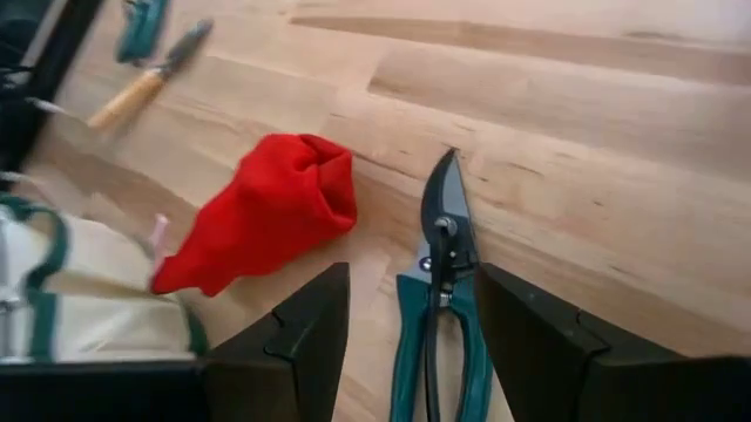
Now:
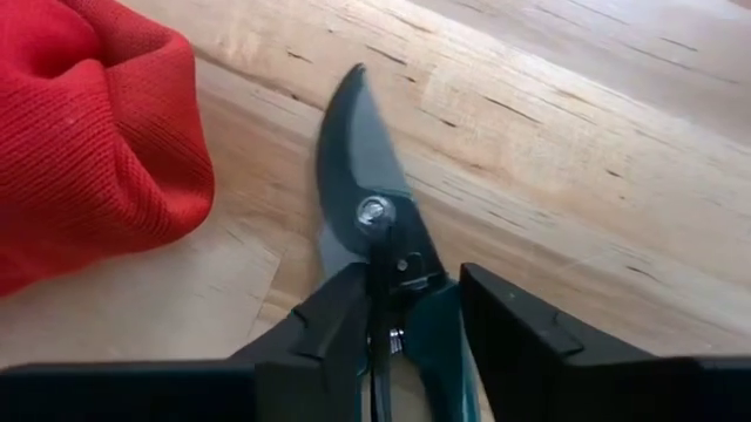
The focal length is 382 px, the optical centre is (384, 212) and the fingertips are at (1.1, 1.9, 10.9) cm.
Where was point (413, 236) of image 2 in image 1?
[464, 240]
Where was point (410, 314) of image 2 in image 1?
[456, 285]
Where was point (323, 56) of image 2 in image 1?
[418, 151]
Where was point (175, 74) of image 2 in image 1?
[342, 165]
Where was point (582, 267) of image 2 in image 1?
[573, 266]
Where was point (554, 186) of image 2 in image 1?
[552, 213]
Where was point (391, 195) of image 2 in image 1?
[457, 217]
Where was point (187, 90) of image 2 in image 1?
[348, 172]
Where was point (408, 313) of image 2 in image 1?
[456, 284]
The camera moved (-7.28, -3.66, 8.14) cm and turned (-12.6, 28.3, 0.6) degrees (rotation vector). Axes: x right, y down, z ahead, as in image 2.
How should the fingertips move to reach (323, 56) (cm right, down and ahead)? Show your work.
In image 1: (418, 151)
Lens distortion: small
Without the rotation = (418, 151) rotated by (12.6, -28.3, -0.6) degrees = (214, 49)
Parallax in x = 214 - 323 = -109 px
Pixels from centre = 214 - 384 = -170 px
Depth = (focal length * move right - pixels from centre * move ahead) / parallax = (382 * (-7.28) - (-170) * 8.14) / (-109) = (-2780.96 - (-1383.8)) / (-109) = -1397.16 / (-109) = 12.8 cm
Right of the camera = (x - centre x) * depth / focal length = (323 - 384) * 12.8 / 382 = -2.0 cm
Down from the camera = (y - centre y) * depth / focal length = (56 - 212) * 12.8 / 382 = -5.2 cm
From the fingertips = (right, down, depth) - fingertips = (-2.0, -5.2, 12.8) - (1.1, 1.9, 10.9) = (-3.1, -7.1, 1.9) cm
Between the fingers? no
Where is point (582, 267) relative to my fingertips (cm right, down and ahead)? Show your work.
In image 1: (573, 266)
Lens distortion: small
Without the rotation = (573, 266) rotated by (12.6, -28.3, -0.6) degrees = (370, 178)
Parallax in x = 370 - 582 = -212 px
Pixels from centre = 370 - 384 = -14 px
Depth = (focal length * move right - pixels from centre * move ahead) / parallax = (382 * (-7.28) - (-14) * 8.14) / (-212) = (-2780.96 - (-113.96)) / (-212) = -2667 / (-212) = 12.6 cm
Right of the camera = (x - centre x) * depth / focal length = (582 - 384) * 12.6 / 382 = 6.5 cm
Down from the camera = (y - centre y) * depth / focal length = (267 - 212) * 12.6 / 382 = 1.8 cm
From the fingertips = (right, down, depth) - fingertips = (6.5, 1.8, 12.6) - (1.1, 1.9, 10.9) = (5.4, -0.1, 1.7) cm
Between the fingers? no
